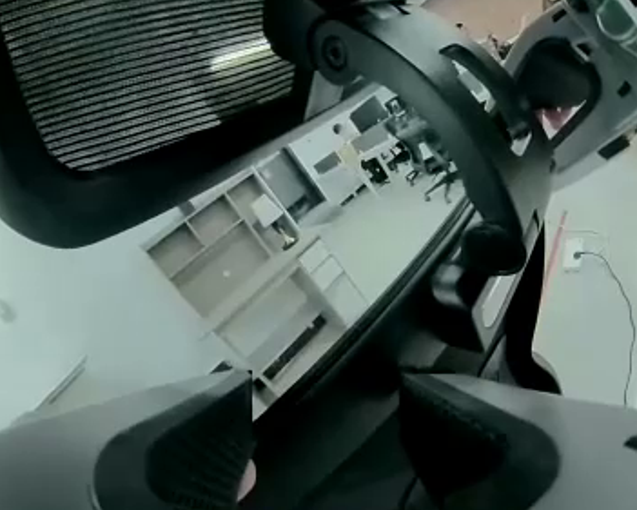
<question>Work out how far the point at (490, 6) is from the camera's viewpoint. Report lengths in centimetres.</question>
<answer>approximately 301.8 centimetres</answer>
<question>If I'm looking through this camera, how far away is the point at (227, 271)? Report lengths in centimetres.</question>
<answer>approximately 181.5 centimetres</answer>
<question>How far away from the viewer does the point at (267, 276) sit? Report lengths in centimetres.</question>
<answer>approximately 156.2 centimetres</answer>
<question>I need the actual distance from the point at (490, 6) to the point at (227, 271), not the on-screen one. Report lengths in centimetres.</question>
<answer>approximately 558.5 centimetres</answer>
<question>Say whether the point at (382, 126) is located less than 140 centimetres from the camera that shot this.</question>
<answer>no</answer>
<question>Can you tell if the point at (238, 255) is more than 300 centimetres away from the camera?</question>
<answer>no</answer>
